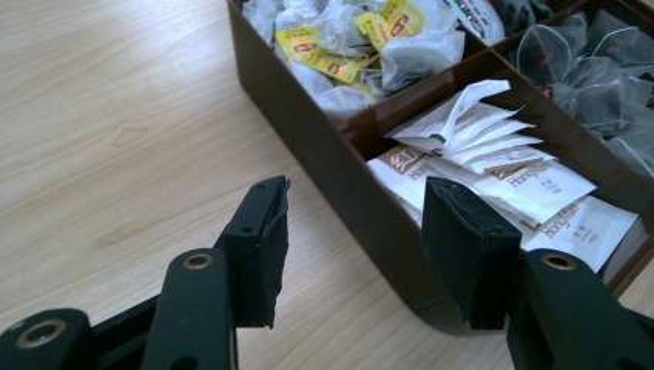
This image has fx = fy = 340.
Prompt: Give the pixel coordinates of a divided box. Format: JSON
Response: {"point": [363, 201]}

